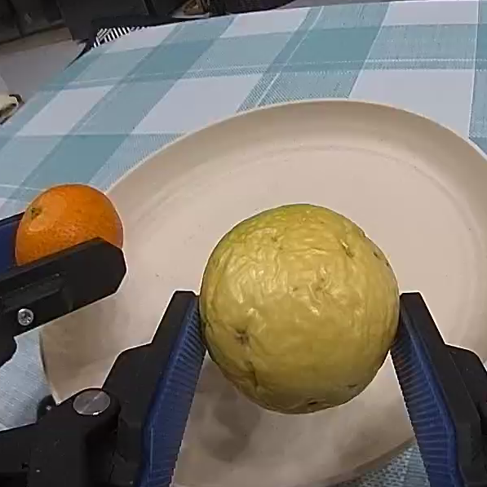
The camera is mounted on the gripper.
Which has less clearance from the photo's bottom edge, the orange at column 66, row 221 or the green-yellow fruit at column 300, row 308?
the green-yellow fruit
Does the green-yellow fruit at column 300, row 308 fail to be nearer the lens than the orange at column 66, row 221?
no
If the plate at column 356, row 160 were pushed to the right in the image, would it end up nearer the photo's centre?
no
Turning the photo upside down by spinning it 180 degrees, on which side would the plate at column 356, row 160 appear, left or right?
left
